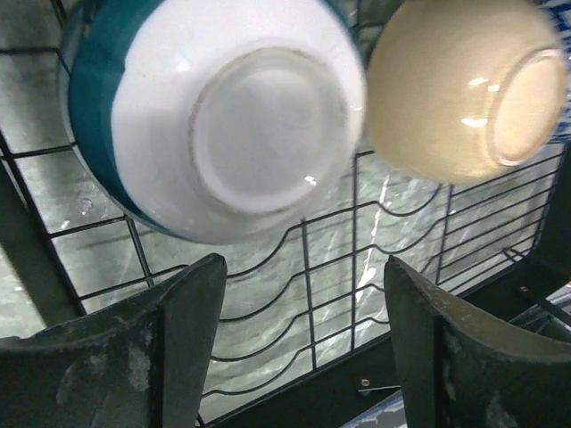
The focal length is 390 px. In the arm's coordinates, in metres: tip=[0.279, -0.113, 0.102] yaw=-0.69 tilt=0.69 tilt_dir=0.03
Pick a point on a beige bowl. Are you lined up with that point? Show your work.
Beige bowl: pixel (468, 69)
Going straight down, the gripper lands at: (224, 186)
Offset right in the image ≈ 0.088 m
Offset up in the image ≈ 0.066 m
Image right, in the arm's axes = (cos(yaw), sin(yaw)) = (cos(-0.69), sin(-0.69)) = (0.771, -0.637)
Image up, in the arm's axes = (-sin(yaw), cos(yaw)) = (0.637, 0.771)
Move = offset right × image right + offset up × image up = 0.088 × (0.771, -0.637) + 0.066 × (0.637, 0.771) = (0.110, -0.005) m
Goal = tip + move = (0.279, -0.113) + (0.110, -0.005) = (0.389, -0.118) m
Length of the move = √(0.110² + (-0.005)²) = 0.110 m
Lined up (within 0.02 m)? 0.110 ≥ 0.02, so no
